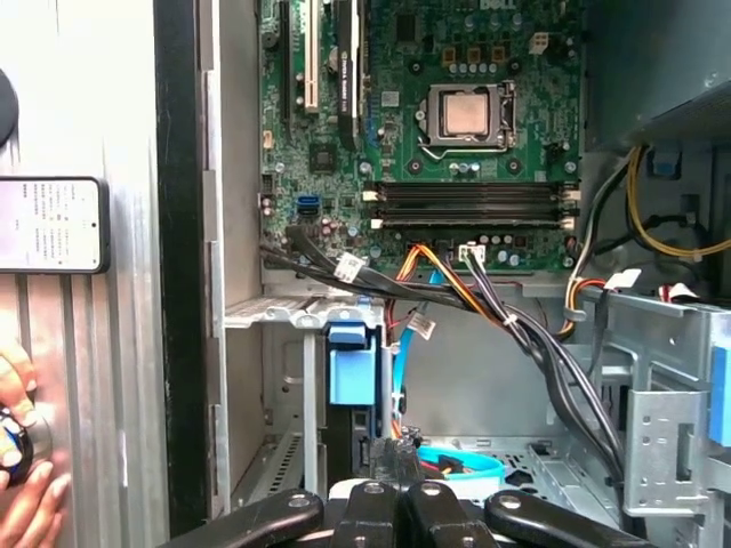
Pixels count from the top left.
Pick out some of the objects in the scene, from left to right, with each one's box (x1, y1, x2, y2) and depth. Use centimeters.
1. smartphone: [0, 176, 111, 274]; 36.6 cm
2. green motherboard: [260, 0, 583, 272]; 34.6 cm
3. black power cable: [584, 159, 629, 247]; 33.3 cm
4. black power cable: [592, 215, 689, 256]; 35.3 cm

